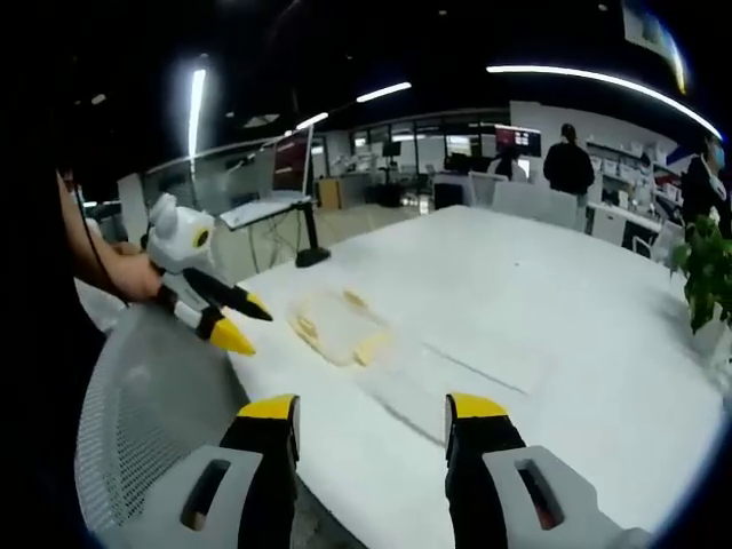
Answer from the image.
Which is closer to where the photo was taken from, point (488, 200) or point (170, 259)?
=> point (170, 259)
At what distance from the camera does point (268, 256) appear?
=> roughly 1.04 m
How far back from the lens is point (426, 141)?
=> roughly 4.63 m
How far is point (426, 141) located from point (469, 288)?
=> roughly 5.34 m
